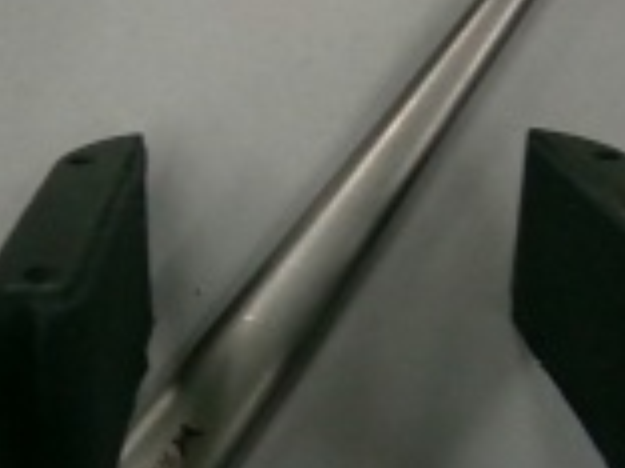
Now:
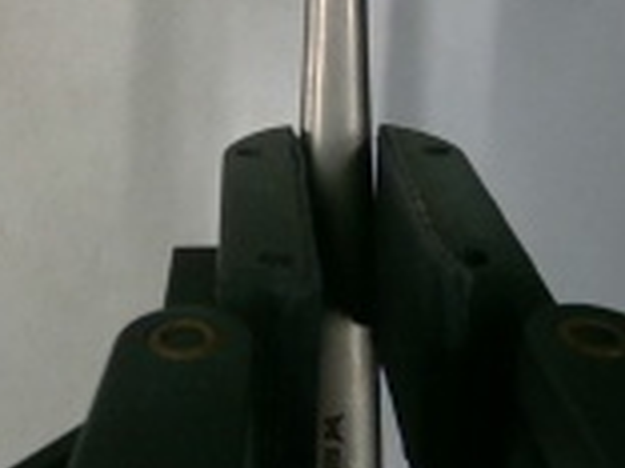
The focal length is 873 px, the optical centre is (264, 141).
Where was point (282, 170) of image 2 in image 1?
on the gripper
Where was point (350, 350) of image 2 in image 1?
moved
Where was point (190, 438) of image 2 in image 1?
on the gripper
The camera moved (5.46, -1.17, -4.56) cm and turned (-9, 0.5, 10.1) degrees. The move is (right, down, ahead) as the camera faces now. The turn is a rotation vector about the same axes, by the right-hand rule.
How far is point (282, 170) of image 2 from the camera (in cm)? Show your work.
In image 1: it moves with the camera, so can't triangulate
Estimated depth ≈ 8.8 cm
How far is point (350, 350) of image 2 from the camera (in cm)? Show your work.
In image 1: it moved, so can't triangulate
Estimated depth ≈ 9.0 cm
